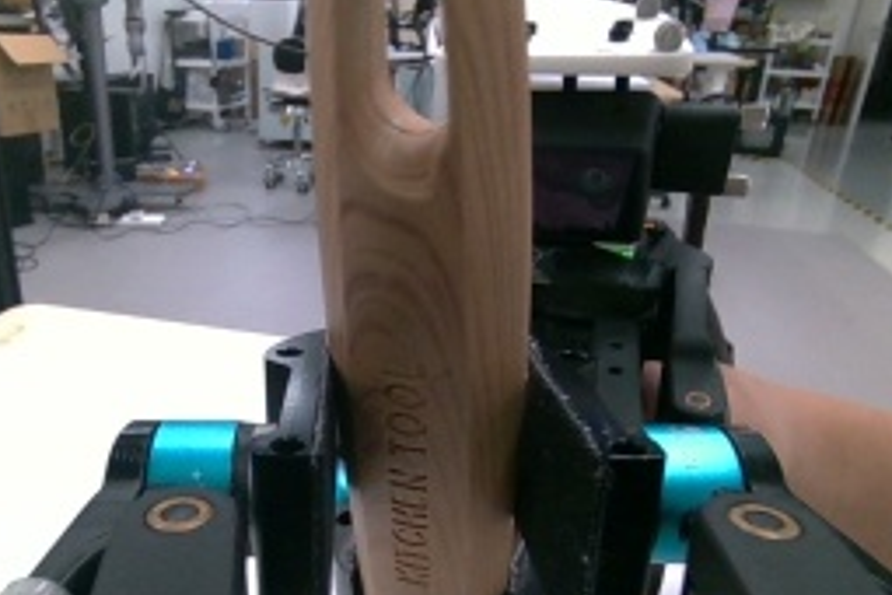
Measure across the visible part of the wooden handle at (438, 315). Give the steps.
True size ≈ 2.3 cm
Edges: (326, 321), (525, 311)
Size in the image = √((525 - 326)² + (321 - 311)²) = 199 px
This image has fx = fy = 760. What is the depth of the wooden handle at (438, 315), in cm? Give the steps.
Distance from the camera = focal length · true size / size in the image = 760 · 2.3 / 199 = 8.8 cm
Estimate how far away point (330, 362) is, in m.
0.10
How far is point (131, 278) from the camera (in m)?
2.68
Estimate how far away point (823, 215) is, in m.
3.89
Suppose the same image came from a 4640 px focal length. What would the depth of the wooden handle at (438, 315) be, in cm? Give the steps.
Distance from the camera = focal length · true size / size in the image = 4640 · 2.3 / 199 = 53.6 cm
